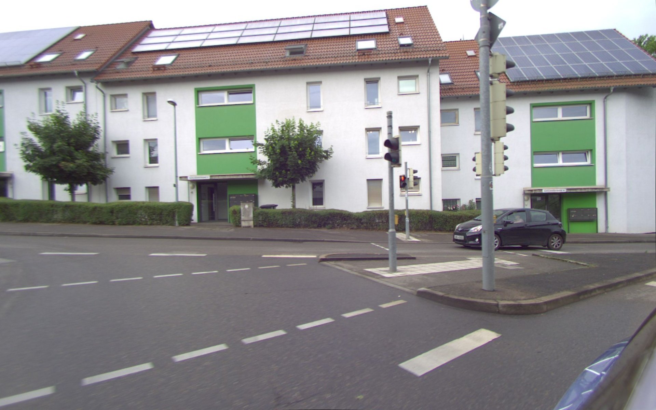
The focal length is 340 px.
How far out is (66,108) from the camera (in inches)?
824

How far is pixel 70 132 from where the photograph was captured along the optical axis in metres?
17.7

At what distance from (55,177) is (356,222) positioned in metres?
16.4

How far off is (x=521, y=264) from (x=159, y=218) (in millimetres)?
15807

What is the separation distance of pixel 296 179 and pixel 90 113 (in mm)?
13934

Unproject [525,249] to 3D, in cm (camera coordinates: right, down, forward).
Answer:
(699, 161, 1172)

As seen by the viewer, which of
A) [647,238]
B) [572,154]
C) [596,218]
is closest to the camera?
[647,238]

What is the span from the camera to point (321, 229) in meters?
16.6

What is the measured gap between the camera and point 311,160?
1726 cm

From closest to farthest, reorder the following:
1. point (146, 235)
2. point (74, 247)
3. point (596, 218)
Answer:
1. point (74, 247)
2. point (146, 235)
3. point (596, 218)

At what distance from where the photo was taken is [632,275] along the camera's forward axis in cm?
644

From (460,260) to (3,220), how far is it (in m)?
21.6

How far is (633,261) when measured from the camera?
8212mm

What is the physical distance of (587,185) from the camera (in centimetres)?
2037

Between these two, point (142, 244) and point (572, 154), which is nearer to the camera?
point (142, 244)

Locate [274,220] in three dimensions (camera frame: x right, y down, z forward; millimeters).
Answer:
(-2468, 918, 16970)

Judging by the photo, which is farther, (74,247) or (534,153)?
(534,153)

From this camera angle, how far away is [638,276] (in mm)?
6511

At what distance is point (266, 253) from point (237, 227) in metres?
8.05

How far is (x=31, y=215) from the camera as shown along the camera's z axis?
56.4ft

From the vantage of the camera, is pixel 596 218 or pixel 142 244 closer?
pixel 142 244

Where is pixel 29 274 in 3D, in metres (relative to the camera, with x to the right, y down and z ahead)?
(-5.66, 1.35, 6.53)

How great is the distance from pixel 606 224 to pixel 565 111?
7749 mm
